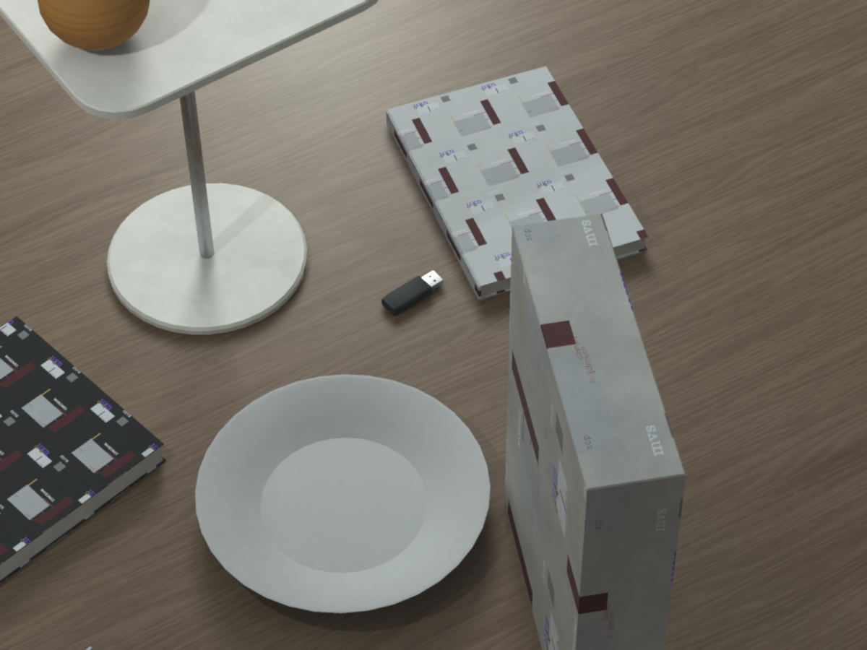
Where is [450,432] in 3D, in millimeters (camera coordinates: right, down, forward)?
(12, 74, 1576)

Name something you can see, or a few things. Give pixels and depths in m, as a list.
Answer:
- plate [342,493]: 1.560 m
- plug [411,293]: 1.672 m

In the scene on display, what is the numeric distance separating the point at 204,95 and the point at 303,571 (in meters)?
0.470

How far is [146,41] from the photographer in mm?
1436

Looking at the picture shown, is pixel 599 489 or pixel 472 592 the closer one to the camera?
pixel 599 489

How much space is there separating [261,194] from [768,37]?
1.448 ft

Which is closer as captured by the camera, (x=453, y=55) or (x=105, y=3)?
(x=105, y=3)

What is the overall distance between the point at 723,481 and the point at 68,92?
517 millimetres

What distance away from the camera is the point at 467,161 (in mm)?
1749

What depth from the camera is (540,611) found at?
1462 millimetres

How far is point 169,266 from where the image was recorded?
1.691 meters

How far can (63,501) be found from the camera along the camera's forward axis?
153.9 centimetres

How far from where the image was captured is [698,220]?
172.7 centimetres

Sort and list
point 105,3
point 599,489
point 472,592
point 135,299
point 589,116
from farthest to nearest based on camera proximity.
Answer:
point 589,116 > point 135,299 > point 472,592 > point 105,3 > point 599,489

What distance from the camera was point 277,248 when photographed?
5.583 feet

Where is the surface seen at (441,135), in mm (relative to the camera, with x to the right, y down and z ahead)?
(6, -146, 1767)

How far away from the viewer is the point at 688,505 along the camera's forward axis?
1.556 metres

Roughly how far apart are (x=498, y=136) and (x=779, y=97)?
0.232 metres
